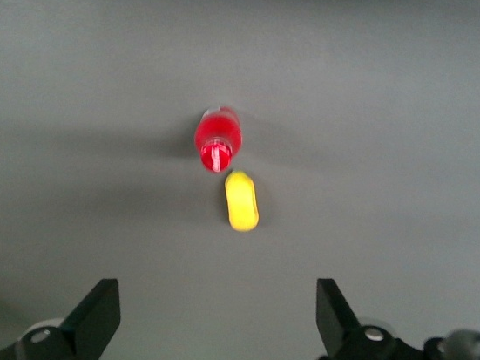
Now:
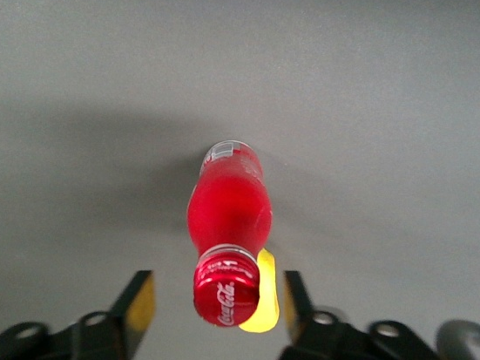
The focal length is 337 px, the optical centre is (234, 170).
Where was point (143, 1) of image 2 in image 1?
[157, 19]
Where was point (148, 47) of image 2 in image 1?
[162, 48]
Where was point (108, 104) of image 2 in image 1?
[138, 86]
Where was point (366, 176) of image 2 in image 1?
[308, 123]
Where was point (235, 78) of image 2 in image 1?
[218, 64]
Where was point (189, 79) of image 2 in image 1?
[189, 67]
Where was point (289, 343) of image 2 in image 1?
[269, 245]
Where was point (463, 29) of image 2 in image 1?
[359, 23]
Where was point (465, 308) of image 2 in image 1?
[388, 212]
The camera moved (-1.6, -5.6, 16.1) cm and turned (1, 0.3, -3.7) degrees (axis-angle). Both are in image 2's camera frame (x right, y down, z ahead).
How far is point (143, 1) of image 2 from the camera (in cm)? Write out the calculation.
Match in image 1: (157, 19)
Lens distortion: small
With the camera's turn undone = (157, 19) rotated by (-1, -0.3, 3.7) degrees = (165, 21)
Shift in x = 165 - 143 = 22 px
Pixels from centre = 165 - 234 = -69 px
Depth = (focal length * move right - pixels from centre * move ahead) / shift = (337 * (-1.6) - (-69) * 16.1) / 22 = (-539.2 - (-1110.9)) / 22 = 571.7 / 22 = 26.0 cm
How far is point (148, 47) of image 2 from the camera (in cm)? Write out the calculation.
Match in image 1: (162, 48)
Lens distortion: small
With the camera's turn undone = (162, 48) rotated by (-1, -0.3, 3.7) degrees = (168, 50)
Shift in x = 168 - 148 = 20 px
Pixels from centre = 168 - 234 = -66 px
Depth = (focal length * move right - pixels from centre * move ahead) / shift = (337 * (-1.6) - (-66) * 16.1) / 20 = (-539.2 - (-1062.6)) / 20 = 523.4 / 20 = 26.2 cm
